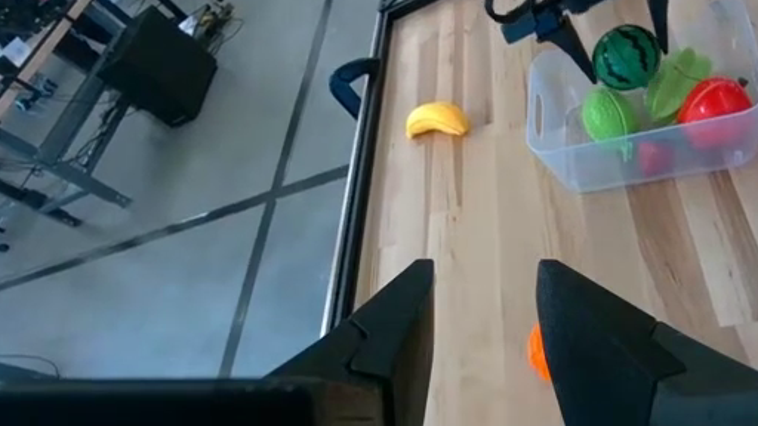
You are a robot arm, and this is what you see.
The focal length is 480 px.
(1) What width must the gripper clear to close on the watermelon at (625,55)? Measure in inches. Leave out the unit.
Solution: 2.3
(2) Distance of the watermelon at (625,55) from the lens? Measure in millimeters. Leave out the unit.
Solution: 432
